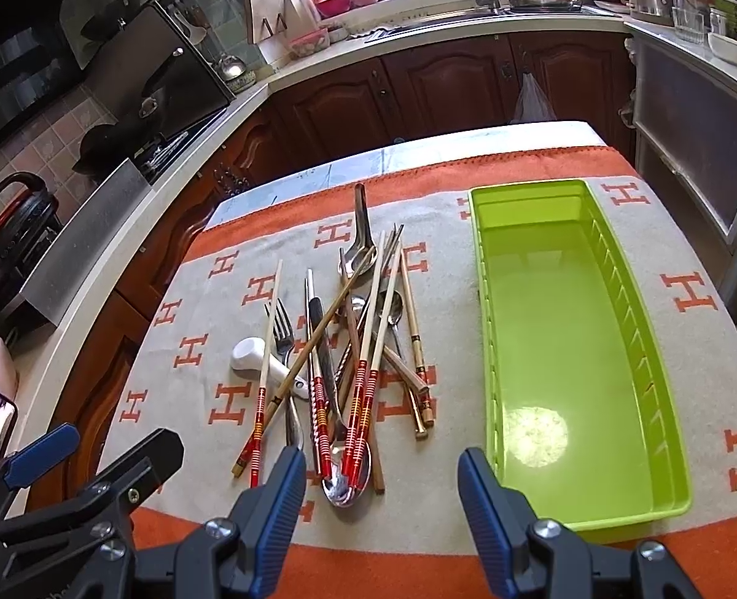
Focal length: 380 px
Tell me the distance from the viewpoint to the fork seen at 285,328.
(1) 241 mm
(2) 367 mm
(2) 367 mm
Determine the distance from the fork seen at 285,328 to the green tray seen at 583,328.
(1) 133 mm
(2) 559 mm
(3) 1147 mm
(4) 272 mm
(4) 272 mm
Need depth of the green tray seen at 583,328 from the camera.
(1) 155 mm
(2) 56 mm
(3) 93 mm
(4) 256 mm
(4) 256 mm
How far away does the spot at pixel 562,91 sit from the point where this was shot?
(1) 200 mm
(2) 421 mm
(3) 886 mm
(3) 886 mm
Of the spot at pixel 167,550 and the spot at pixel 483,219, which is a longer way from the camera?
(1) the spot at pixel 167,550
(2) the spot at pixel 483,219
(2) the spot at pixel 483,219
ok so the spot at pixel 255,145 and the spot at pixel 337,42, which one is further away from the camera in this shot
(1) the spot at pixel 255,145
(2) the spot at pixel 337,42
(2) the spot at pixel 337,42
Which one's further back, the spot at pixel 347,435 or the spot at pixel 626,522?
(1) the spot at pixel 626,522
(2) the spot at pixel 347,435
(2) the spot at pixel 347,435
